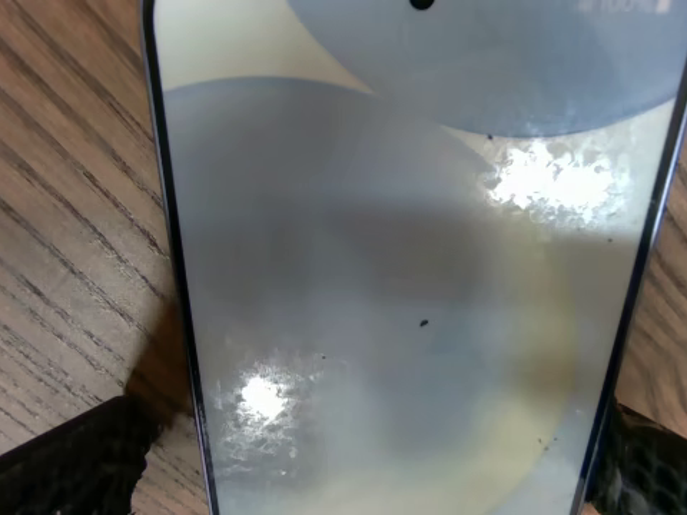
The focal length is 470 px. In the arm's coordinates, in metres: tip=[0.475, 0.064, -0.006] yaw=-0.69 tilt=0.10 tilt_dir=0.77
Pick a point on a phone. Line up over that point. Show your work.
Phone: pixel (412, 258)
Going straight down, the gripper lands at: (366, 422)
Offset right in the image ≈ 0.007 m
Offset up in the image ≈ 0.037 m
Image right, in the arm's axes = (cos(yaw), sin(yaw)) = (cos(-0.69), sin(-0.69)) = (0.771, -0.637)
Image up, in the arm's axes = (-sin(yaw), cos(yaw)) = (0.637, 0.771)
Move = offset right × image right + offset up × image up = 0.007 × (0.771, -0.637) + 0.037 × (0.637, 0.771) = (0.029, 0.024) m
New position = tip + move = (0.475, 0.064) + (0.029, 0.024) = (0.504, 0.088) m
Length of the move = √(0.029² + 0.024²) = 0.038 m
Lined up before the move (within 0.02 m)? 0.038 ≥ 0.02, so no
